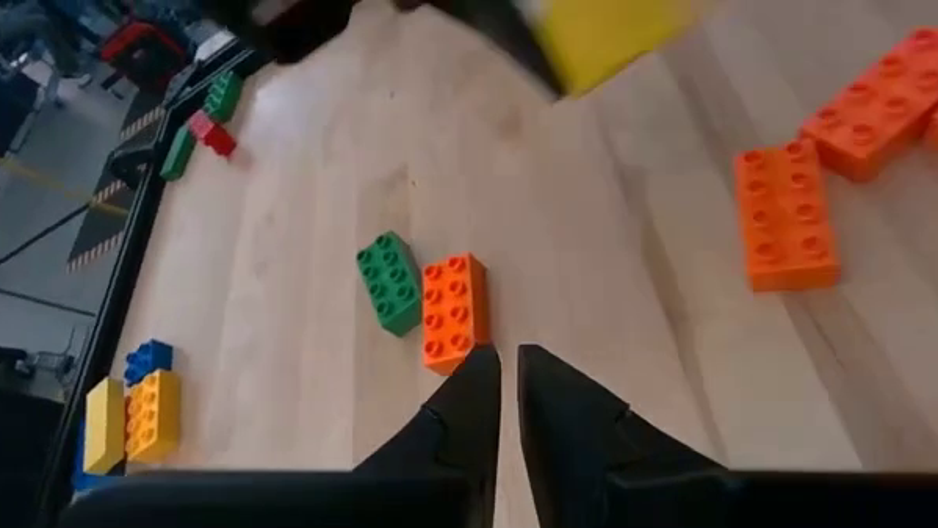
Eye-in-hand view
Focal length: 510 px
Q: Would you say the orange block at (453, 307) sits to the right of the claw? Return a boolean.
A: false
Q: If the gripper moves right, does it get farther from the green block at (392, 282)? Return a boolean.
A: true
